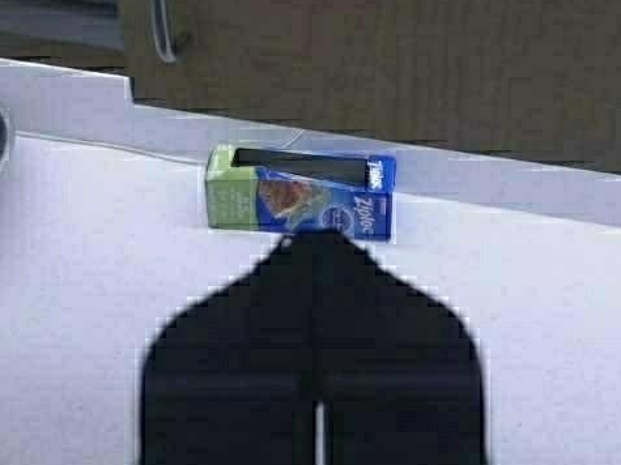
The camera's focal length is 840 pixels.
pixel column 301, row 209 vs pixel column 420, row 63, which is further away
Answer:
pixel column 301, row 209
What distance is there between pixel column 377, row 39 and pixel column 301, row 209 in inches? Leave out the unit.
Answer:
15.6
How far is pixel column 585, row 278 from me, looking through this camera in inches? Leave out the unit.
Answer:
29.2
What depth does the camera see pixel column 377, row 39 at in inches? Leave out the unit.
Answer:
14.7
Can you see whether pixel column 283, row 90 or pixel column 433, row 222 is farther from the camera?
Answer:
pixel column 433, row 222
